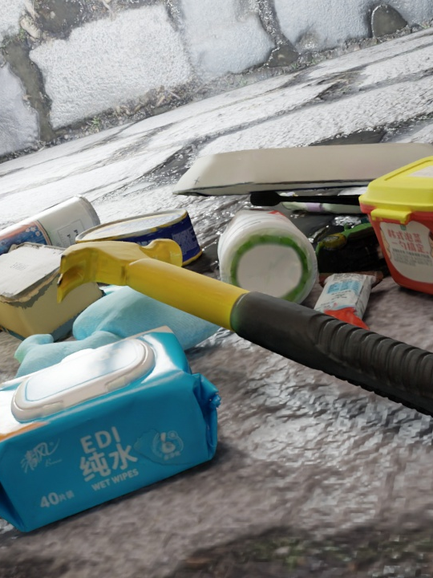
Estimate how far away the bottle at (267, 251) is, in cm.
60.1
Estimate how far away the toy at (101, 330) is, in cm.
55.1
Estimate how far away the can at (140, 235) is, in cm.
79.7
